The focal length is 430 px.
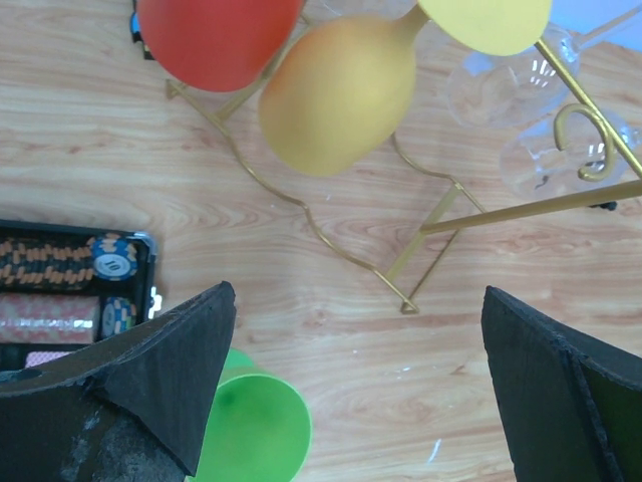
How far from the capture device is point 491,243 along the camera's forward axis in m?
0.557

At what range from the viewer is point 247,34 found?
23.7cm

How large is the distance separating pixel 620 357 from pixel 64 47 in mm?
492

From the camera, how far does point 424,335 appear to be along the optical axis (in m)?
0.513

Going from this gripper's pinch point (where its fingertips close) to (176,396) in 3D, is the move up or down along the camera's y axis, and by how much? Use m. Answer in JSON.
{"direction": "down", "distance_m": 0.018}

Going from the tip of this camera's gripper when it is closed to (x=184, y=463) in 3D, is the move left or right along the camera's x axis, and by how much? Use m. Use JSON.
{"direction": "left", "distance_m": 0.046}

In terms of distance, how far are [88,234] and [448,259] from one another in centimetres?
38.8

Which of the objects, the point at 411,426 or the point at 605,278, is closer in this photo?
the point at 411,426

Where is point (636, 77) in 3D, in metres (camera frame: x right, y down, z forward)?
(0.537, -0.278, 0.687)

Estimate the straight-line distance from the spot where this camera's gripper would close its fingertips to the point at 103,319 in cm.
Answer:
29.8

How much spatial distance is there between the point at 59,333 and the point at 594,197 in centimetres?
40.9

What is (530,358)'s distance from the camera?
10.3 cm

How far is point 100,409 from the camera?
7.6 cm

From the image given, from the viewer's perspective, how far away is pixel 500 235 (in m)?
0.564

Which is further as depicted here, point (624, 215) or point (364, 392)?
point (624, 215)

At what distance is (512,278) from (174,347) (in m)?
0.545

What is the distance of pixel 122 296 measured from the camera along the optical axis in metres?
0.389

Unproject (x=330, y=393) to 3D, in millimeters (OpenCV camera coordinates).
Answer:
(11, 165, 471)

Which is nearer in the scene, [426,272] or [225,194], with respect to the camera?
[225,194]

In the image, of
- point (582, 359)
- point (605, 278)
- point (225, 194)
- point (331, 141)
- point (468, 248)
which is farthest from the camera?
point (605, 278)

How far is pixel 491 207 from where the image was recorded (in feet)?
1.846

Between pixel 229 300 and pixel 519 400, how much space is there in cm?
9.4

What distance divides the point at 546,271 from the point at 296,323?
366 mm

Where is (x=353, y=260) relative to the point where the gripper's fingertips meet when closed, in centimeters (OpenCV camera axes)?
(2.5, 0.3, 33.9)

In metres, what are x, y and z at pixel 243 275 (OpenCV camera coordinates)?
(-0.078, 0.036, 0.453)

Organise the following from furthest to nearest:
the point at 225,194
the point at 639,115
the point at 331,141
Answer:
the point at 639,115 → the point at 225,194 → the point at 331,141

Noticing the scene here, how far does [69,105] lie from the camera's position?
41.7 centimetres
